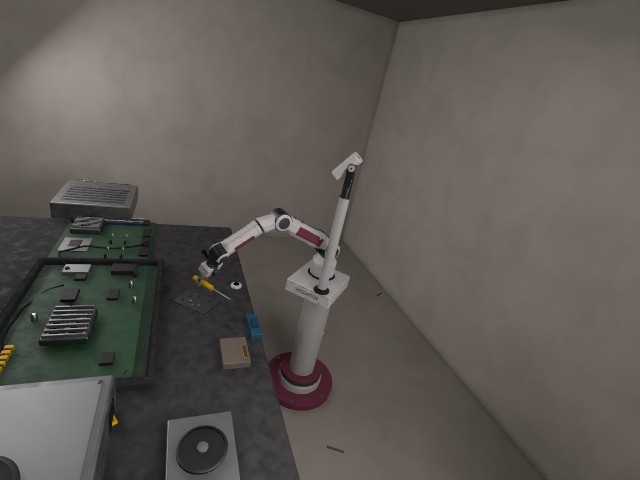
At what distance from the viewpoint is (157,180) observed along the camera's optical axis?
3740 mm

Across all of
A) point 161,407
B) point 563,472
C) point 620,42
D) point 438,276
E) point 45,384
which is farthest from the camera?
point 438,276

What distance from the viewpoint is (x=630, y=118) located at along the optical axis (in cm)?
183.5

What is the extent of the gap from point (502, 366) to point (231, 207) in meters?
3.164

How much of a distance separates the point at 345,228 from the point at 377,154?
45.32 inches

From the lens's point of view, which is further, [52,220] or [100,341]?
[52,220]

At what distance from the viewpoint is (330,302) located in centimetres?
190.9

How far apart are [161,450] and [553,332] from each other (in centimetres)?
222.0

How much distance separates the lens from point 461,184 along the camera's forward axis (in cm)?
290.4

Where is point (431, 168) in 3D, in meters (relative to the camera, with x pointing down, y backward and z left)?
(-0.669, -3.254, -1.043)

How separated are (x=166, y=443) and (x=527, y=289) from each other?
7.411 ft

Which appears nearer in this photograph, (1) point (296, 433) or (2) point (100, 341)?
(2) point (100, 341)

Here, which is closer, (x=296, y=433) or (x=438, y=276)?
(x=296, y=433)

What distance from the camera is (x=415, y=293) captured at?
3397mm

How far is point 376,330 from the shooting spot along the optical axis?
10.409 ft

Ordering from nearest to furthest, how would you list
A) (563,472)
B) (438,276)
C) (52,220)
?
(563,472) → (52,220) → (438,276)

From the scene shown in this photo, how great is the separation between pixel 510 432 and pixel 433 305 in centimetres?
109.1

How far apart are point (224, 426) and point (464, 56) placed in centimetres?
318.7

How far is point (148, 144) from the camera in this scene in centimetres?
355.5

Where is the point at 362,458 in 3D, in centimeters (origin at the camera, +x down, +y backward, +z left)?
(127.8, -203.6, -24.9)

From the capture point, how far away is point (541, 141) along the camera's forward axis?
2.280m

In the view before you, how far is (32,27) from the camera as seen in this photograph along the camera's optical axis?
113.36 inches

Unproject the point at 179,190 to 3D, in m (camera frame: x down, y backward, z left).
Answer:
(-0.550, -3.864, 1.560)
